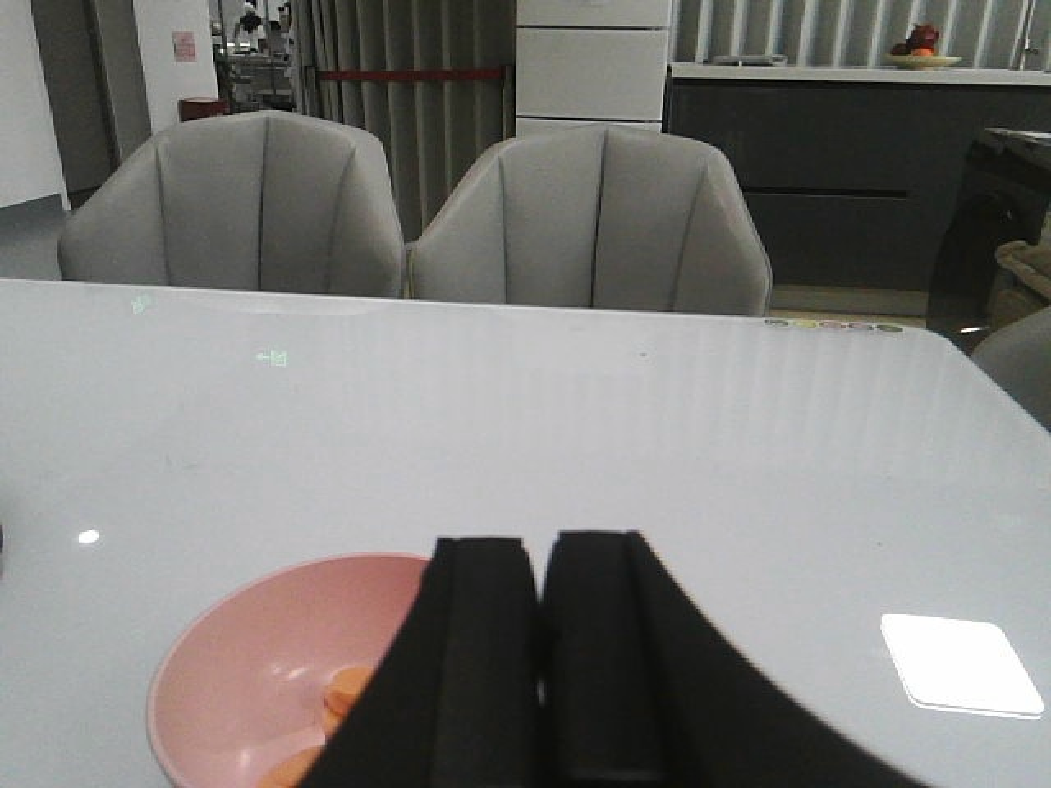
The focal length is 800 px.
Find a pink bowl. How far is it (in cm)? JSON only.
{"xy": [235, 693], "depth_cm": 35.9}
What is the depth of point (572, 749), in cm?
7.9
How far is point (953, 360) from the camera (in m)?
0.77
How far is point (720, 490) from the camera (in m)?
0.55
